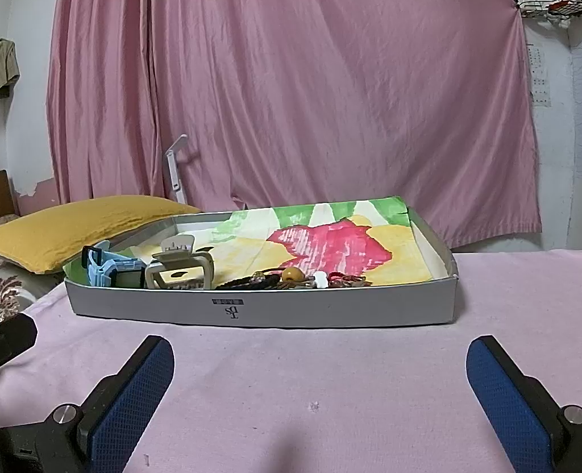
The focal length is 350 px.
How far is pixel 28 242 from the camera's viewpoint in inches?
22.46

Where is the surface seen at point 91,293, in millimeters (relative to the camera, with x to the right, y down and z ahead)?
(-178, 50, 271)

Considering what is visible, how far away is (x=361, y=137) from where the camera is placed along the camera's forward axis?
1284mm

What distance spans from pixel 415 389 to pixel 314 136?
4.158ft

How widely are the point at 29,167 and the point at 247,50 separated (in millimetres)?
1796

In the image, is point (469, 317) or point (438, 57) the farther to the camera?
point (438, 57)

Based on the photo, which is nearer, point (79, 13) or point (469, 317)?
point (469, 317)

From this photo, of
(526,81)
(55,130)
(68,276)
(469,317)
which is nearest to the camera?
(469,317)

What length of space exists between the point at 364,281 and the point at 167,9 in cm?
165.8

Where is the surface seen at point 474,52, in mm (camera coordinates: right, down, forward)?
(685, -709, 1060)

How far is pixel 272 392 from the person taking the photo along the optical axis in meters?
0.19

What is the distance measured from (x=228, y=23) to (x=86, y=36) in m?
0.89

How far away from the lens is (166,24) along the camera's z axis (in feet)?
4.45

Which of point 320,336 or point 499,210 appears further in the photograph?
point 499,210

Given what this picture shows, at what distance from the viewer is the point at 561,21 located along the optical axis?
92.0 cm

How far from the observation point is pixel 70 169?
173.8 cm

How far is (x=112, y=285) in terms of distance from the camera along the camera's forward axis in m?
0.28

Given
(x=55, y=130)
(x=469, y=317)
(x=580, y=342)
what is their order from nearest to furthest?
(x=580, y=342) < (x=469, y=317) < (x=55, y=130)

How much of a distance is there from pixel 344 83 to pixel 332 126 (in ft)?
0.58

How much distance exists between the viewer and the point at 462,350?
19.9 cm

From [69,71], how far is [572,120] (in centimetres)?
250.5

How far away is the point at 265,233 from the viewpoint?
46.4 cm

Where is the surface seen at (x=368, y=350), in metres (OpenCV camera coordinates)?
(0.050, 0.075, 0.217)
